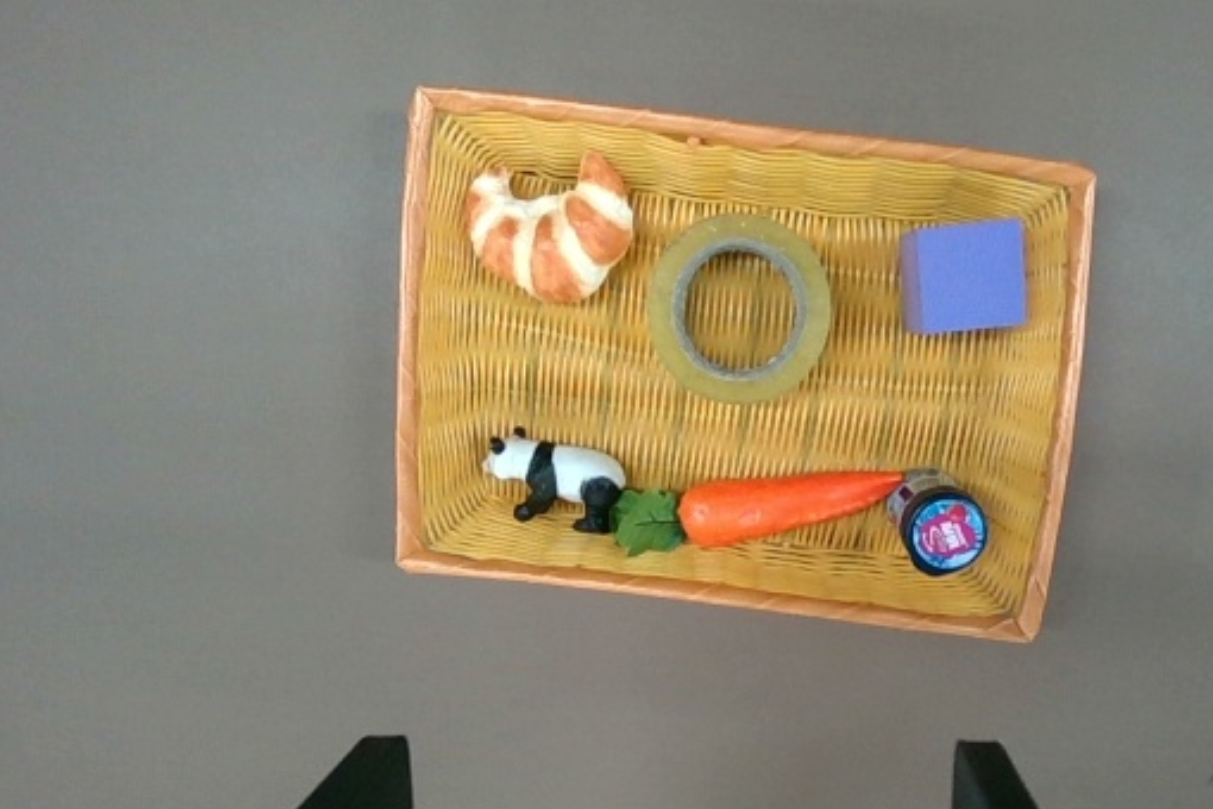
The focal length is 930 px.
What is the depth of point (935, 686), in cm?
63.3
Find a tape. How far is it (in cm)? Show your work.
Pixel: (714, 236)
Edge pixels: (739, 215), (739, 403)
Span in pixels = 403 - 215 = 188 px
Physical span ≈ 11.2 cm
Depth = focal length * physical span / span in pixels = 930 * 11.2 / 188 = 55.4 cm
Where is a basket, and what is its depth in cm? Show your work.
Pixel: (978, 403)
Edge pixels: (400, 326), (1073, 403)
Span in pixels = sqrt((1073 - 400)^2 + (403 - 326)^2) = 677 px
Physical span ≈ 40.1 cm
Depth = focal length * physical span / span in pixels = 930 * 40.1 / 677 = 55.1 cm
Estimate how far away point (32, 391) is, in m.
0.613
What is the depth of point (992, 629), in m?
0.560
